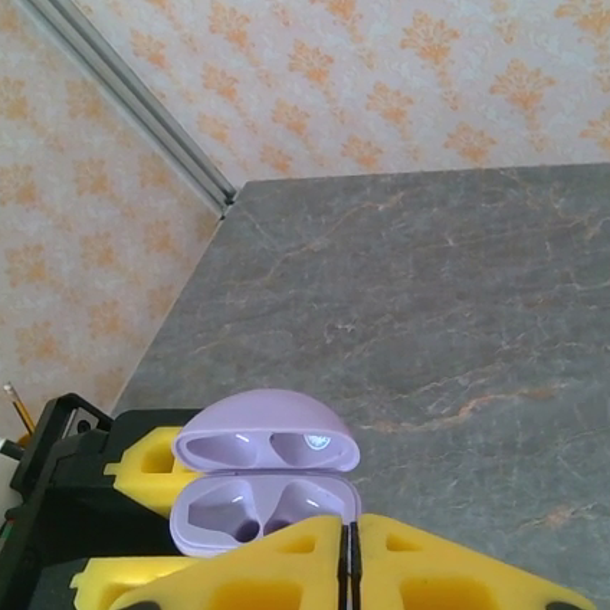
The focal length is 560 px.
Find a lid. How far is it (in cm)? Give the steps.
Position in the image: (262, 428)
Edge pixels: (181, 430), (347, 430)
Span in the image = 347 - 181 = 166 px
Physical span ~ 4.1 cm
Depth = focal length * physical span / span in the image = 560 * 4.1 / 166 = 13.8 cm
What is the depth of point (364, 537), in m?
0.08
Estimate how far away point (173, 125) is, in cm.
78.4
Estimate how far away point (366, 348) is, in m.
0.56
